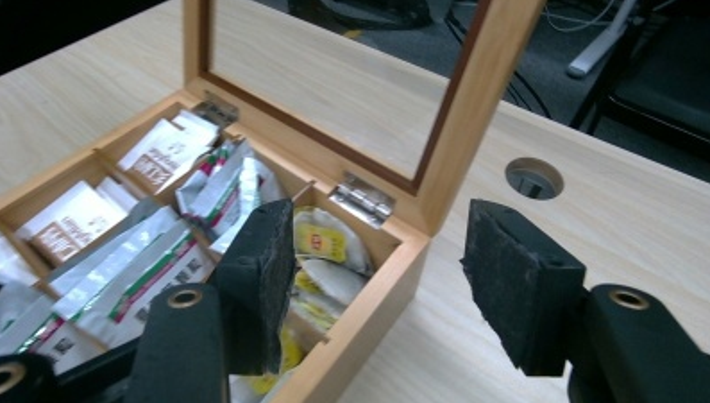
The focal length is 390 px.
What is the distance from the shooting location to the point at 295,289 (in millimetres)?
226

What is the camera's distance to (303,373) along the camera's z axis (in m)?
0.17

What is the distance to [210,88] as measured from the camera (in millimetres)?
286

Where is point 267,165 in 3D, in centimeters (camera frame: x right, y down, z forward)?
(-5.9, -2.4, 25.9)

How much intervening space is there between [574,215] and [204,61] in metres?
0.31

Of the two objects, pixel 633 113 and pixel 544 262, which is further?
pixel 633 113

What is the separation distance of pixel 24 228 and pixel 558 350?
30.1 cm

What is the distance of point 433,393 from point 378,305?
86 mm

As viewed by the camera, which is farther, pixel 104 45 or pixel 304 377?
pixel 104 45

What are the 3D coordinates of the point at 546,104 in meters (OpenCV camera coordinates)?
(0.684, -0.346, 1.402)

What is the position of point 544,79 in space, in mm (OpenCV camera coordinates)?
(722, -464, 1494)

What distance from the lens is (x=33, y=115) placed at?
1.302 ft

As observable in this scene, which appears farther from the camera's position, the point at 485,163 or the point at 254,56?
the point at 485,163

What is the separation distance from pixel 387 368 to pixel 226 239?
0.423ft

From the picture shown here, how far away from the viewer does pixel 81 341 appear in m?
0.19

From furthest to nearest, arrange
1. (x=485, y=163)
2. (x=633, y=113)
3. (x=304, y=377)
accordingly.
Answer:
1. (x=633, y=113)
2. (x=485, y=163)
3. (x=304, y=377)

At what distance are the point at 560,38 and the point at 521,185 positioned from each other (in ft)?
5.43

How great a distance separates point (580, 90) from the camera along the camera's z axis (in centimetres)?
145.1

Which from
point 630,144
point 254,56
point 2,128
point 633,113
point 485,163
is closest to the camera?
point 254,56

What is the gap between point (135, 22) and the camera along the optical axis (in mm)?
515

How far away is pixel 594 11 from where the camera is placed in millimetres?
1795

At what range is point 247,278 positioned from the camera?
7.1cm

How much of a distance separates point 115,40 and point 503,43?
1.678ft
